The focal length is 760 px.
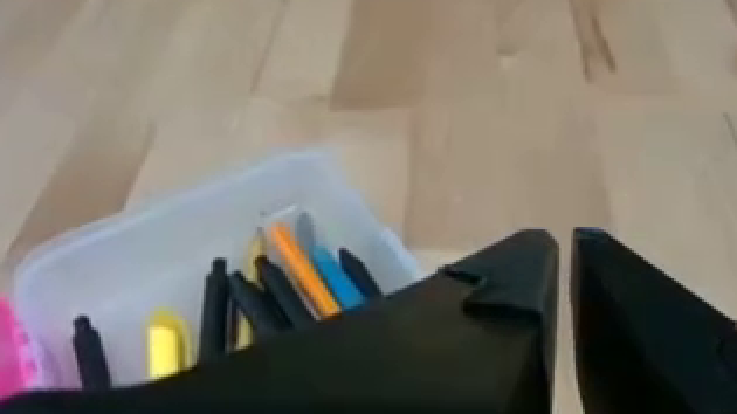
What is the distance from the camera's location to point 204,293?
1.078ft

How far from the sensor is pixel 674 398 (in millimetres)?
61

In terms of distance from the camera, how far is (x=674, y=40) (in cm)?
41.7

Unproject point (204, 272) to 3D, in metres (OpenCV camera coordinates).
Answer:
(-0.070, 0.028, 0.346)

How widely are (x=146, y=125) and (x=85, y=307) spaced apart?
13.4cm

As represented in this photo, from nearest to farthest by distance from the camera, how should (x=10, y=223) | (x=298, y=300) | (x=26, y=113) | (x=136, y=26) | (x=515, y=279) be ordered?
1. (x=515, y=279)
2. (x=298, y=300)
3. (x=10, y=223)
4. (x=26, y=113)
5. (x=136, y=26)

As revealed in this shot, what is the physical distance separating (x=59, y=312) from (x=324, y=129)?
0.504 feet

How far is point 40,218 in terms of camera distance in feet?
1.289

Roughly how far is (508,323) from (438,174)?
299mm

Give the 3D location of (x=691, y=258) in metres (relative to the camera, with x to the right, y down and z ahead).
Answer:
(0.138, 0.022, 0.312)

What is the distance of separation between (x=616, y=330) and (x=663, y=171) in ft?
0.978

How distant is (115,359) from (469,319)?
273mm

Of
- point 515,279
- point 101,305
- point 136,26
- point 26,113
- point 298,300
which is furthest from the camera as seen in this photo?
point 136,26

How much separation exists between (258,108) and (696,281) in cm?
24.8

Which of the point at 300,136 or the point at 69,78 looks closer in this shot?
the point at 300,136

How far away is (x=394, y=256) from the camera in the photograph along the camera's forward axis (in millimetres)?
296

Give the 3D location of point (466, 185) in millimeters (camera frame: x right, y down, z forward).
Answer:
(48, -10, 363)

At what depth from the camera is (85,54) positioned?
494 millimetres

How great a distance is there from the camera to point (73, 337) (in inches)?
12.63

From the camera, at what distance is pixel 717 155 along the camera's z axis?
350 millimetres

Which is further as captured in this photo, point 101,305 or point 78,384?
point 101,305

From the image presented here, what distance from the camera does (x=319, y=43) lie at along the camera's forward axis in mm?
466

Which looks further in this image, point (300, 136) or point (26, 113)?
point (26, 113)
